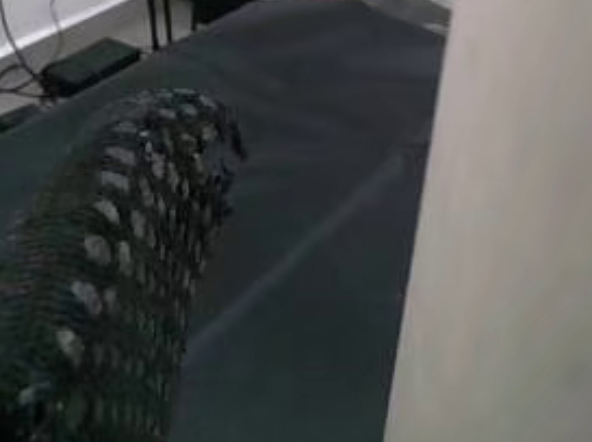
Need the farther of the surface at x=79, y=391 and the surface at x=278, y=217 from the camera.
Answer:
surface at x=278, y=217
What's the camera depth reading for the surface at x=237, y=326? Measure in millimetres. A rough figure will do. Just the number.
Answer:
309
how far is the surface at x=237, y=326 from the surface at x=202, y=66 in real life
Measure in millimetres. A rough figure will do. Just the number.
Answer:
187
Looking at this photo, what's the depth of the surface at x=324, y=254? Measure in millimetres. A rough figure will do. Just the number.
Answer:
338
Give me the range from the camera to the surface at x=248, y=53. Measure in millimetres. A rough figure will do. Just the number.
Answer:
465
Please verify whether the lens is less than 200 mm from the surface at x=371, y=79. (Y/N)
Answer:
N.
